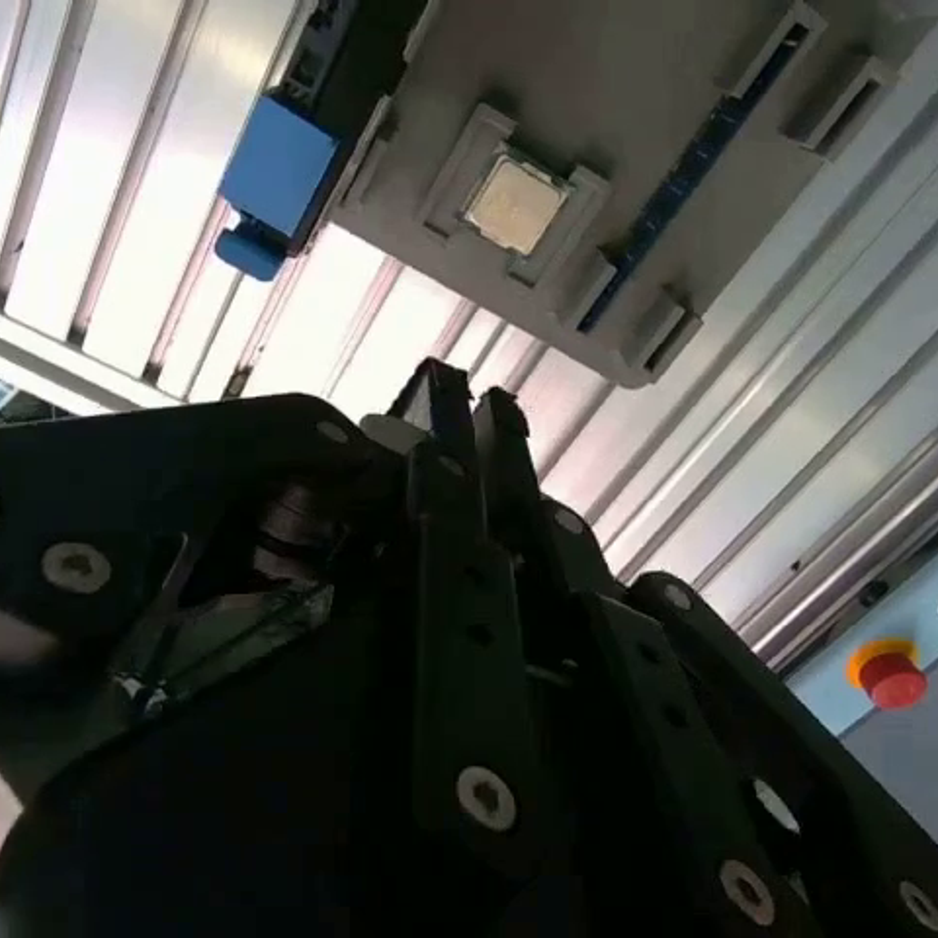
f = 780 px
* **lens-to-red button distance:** 40.3 cm
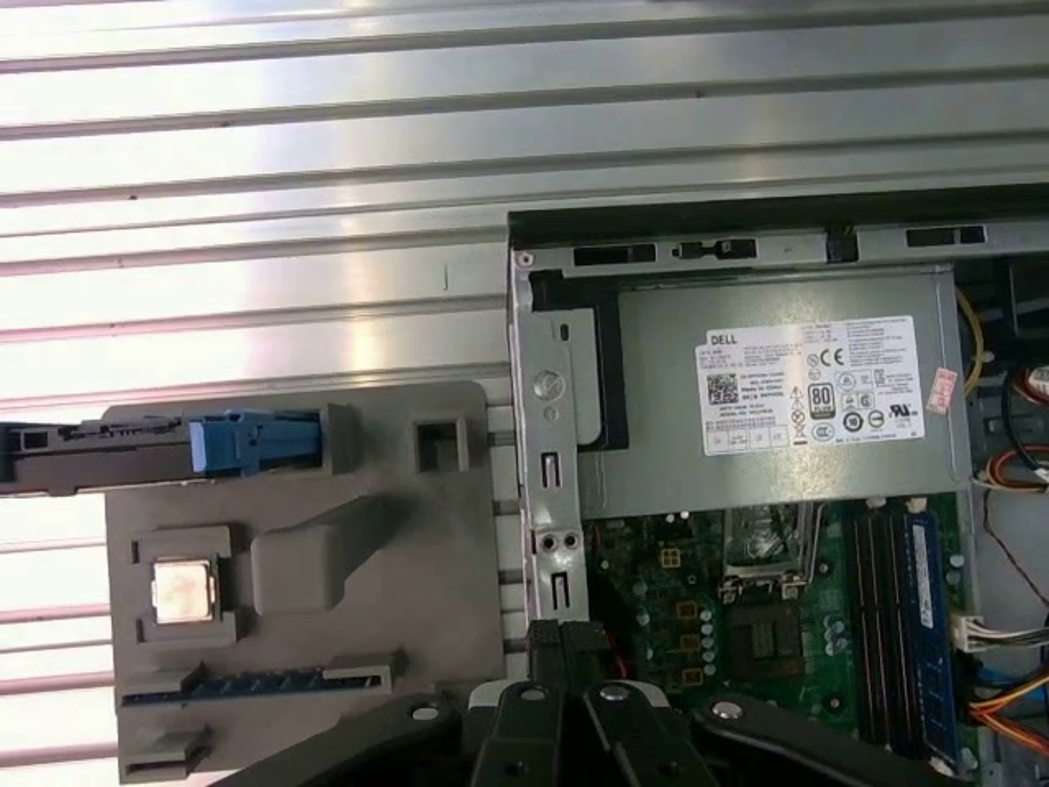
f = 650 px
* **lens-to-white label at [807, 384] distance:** 22.2 cm
